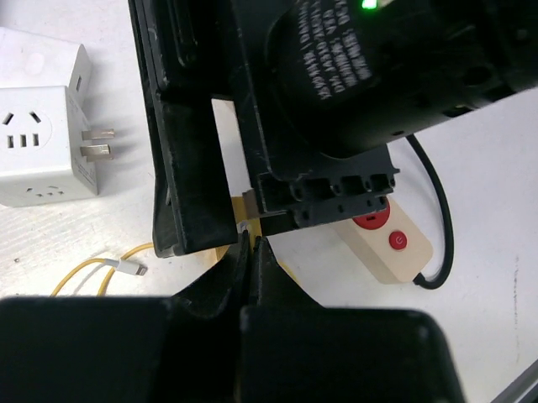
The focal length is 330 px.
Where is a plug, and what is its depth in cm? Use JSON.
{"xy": [49, 155], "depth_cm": 18.9}
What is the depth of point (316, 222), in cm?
11.2
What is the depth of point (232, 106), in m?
0.286
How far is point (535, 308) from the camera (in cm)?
31.6
